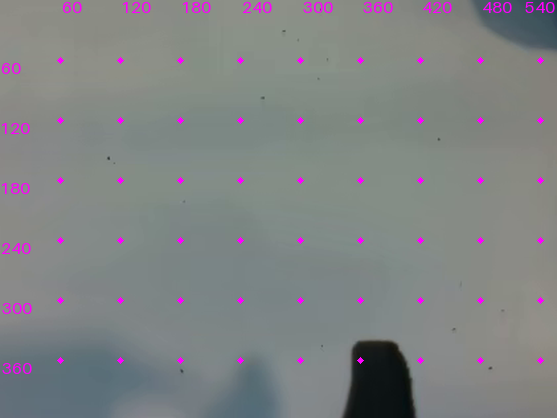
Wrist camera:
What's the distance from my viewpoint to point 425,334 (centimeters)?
approximately 26.5 cm
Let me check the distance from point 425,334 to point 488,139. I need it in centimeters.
approximately 9.2 cm
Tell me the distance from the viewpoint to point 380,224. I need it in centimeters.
approximately 28.1 cm
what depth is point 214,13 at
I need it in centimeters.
approximately 31.7 cm
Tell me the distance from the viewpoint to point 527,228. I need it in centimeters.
approximately 28.3 cm
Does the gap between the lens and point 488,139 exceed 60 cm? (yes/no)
no
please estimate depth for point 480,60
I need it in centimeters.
approximately 31.5 cm
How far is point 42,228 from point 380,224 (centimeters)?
approximately 13.5 cm
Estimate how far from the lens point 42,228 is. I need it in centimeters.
approximately 27.4 cm
